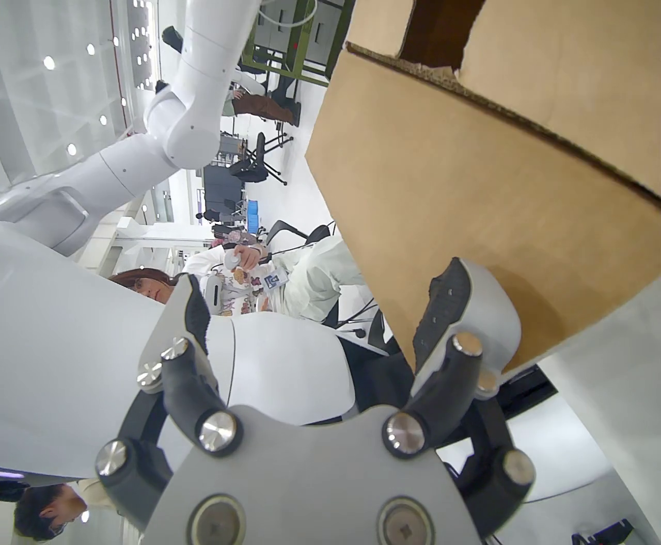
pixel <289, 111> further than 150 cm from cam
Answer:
Yes
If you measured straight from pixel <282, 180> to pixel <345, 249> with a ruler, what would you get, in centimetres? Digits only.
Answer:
294.2
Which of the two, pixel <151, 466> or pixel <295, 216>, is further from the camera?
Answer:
pixel <295, 216>
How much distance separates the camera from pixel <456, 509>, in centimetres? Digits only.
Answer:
4.5
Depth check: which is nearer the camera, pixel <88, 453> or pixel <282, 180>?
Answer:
pixel <88, 453>
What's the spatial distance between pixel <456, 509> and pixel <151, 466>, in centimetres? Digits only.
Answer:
7.4
